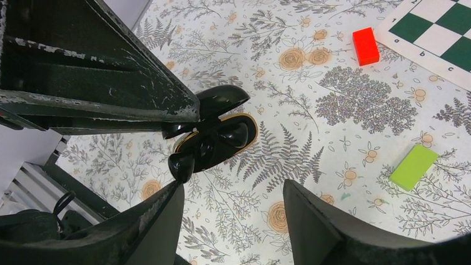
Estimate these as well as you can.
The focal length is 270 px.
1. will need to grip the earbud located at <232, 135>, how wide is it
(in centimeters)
1.7 centimeters
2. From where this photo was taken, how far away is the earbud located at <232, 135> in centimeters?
15.8 centimeters
